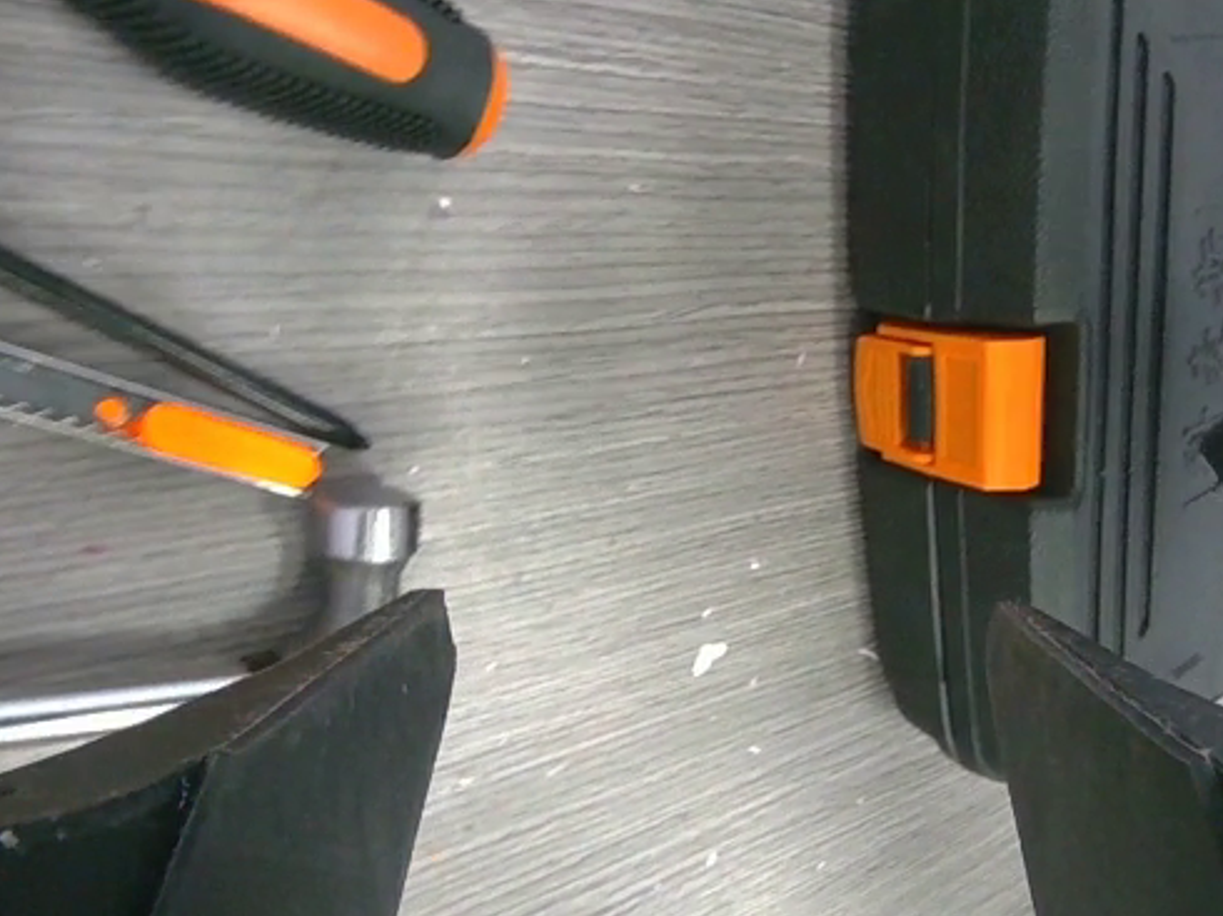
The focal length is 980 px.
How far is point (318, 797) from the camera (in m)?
0.10
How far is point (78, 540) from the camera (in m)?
0.16
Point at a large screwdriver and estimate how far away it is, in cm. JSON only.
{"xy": [250, 1], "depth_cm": 13.6}
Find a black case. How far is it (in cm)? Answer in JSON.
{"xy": [1094, 83], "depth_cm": 20.7}
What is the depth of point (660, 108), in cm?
21.6
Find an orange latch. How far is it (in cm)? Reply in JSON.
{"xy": [944, 400], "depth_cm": 23.8}
